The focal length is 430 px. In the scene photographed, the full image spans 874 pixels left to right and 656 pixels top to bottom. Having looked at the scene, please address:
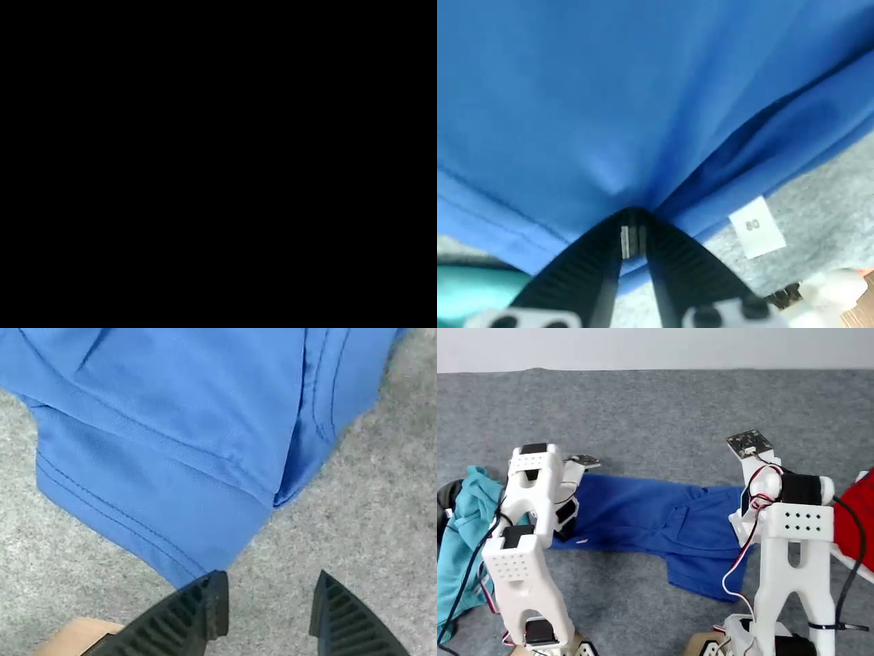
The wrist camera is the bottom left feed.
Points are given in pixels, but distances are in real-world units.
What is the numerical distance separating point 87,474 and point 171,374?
0.07m

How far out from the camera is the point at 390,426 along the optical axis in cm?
21.0

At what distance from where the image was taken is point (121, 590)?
0.813 ft

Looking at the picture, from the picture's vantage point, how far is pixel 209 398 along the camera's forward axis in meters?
0.19

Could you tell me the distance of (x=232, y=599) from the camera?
245 mm

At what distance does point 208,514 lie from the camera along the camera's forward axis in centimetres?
22.9

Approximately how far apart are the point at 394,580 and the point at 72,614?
0.613 ft

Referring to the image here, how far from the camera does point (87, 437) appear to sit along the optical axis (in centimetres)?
21.2

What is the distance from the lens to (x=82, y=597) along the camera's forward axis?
250 millimetres

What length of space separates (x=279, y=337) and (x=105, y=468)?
4.15 inches

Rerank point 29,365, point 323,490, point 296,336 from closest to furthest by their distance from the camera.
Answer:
point 296,336
point 29,365
point 323,490

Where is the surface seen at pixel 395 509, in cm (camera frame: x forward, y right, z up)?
(22.3, 9.5, -0.9)

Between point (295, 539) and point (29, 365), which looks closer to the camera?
point (29, 365)

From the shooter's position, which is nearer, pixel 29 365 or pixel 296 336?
pixel 296 336

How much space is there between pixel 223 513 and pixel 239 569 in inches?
1.41

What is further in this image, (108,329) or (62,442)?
(62,442)

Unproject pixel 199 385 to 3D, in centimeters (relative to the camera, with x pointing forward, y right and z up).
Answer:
(19.1, -0.8, 4.6)

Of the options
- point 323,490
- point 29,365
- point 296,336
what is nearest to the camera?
point 296,336

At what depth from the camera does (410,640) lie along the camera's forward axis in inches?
9.71

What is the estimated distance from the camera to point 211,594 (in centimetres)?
12.2

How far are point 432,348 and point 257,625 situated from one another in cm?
17.3

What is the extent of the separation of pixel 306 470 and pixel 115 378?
0.10m

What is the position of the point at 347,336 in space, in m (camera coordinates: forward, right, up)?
(0.166, 0.050, 0.060)
